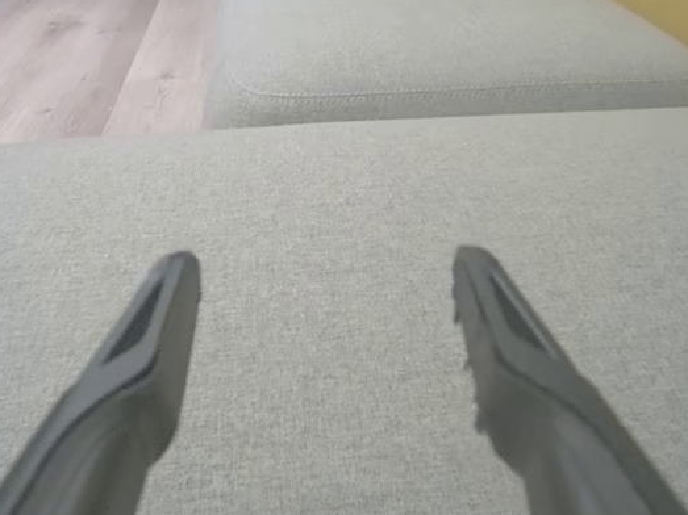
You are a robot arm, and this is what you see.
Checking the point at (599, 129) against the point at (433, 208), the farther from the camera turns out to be the point at (599, 129).
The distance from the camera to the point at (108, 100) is 142.9 cm.
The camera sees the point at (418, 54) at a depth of 66.0 cm.
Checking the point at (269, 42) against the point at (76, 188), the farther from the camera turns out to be the point at (269, 42).
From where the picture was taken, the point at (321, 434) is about 24.5 cm away.
